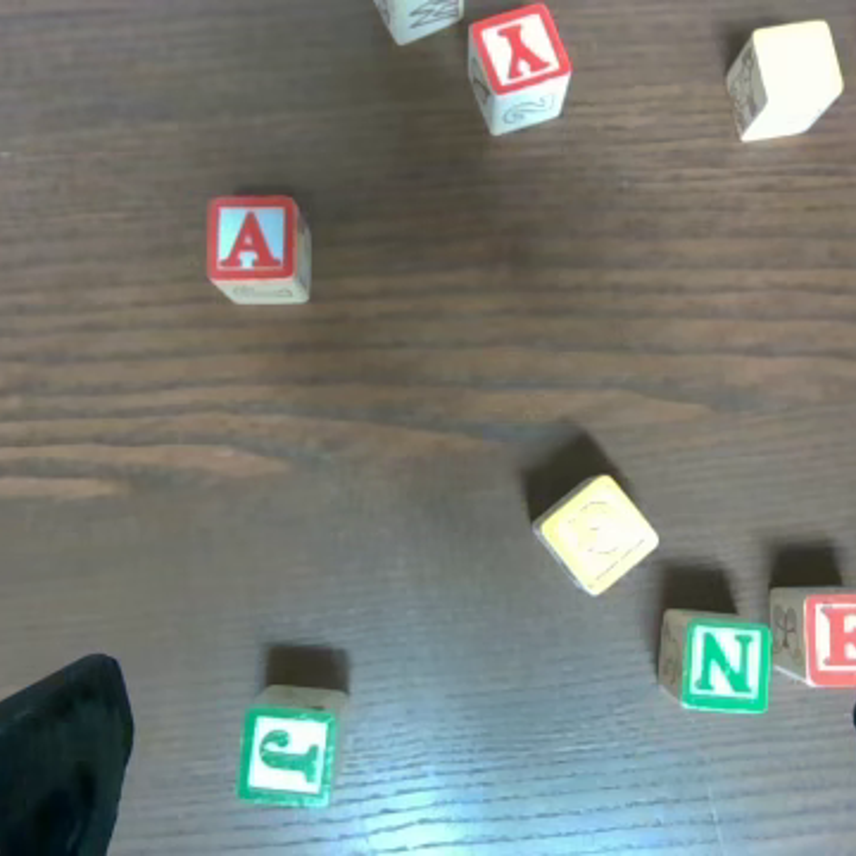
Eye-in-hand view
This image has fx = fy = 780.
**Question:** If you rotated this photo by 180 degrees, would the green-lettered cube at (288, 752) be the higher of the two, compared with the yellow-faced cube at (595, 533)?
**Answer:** yes

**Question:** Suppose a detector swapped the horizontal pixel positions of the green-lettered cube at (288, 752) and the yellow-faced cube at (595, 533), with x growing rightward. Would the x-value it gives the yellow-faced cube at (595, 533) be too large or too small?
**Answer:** too small

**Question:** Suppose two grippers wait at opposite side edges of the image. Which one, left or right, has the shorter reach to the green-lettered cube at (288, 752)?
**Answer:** left

